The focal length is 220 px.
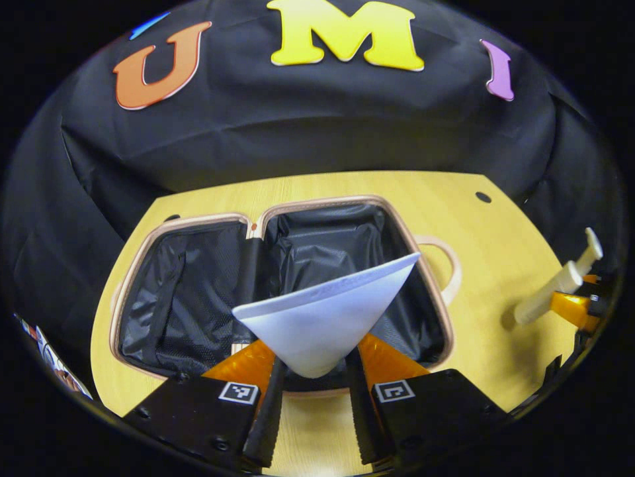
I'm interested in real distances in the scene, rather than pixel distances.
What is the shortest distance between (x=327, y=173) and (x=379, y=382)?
21.04 inches

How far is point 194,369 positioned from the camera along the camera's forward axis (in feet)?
0.541

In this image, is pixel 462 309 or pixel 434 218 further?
pixel 434 218

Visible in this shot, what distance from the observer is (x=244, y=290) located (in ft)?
0.752

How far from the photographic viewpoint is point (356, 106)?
383 millimetres

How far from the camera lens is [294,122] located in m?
0.415

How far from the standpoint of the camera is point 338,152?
0.483m

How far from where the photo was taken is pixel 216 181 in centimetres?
50.7

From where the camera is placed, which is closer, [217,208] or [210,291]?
[210,291]

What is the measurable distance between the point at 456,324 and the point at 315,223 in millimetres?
303

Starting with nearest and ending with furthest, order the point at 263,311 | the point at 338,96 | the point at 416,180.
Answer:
the point at 263,311, the point at 338,96, the point at 416,180

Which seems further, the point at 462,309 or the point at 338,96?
the point at 338,96

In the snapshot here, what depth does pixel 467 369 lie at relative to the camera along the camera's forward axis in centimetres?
18.8

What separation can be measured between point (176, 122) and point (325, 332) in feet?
1.871

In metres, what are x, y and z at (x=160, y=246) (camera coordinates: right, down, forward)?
(-0.284, 0.015, 0.301)

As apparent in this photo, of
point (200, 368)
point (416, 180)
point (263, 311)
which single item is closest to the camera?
point (263, 311)

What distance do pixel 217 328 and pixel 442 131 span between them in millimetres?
677

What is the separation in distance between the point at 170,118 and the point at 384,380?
61.7 centimetres

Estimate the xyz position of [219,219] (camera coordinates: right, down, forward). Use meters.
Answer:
(-0.168, -0.037, 0.332)

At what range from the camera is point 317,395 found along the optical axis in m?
0.139

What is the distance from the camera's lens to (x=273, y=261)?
0.307 metres

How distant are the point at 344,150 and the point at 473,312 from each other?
487 mm

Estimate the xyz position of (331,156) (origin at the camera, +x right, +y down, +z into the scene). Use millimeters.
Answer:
(34, -236, 491)
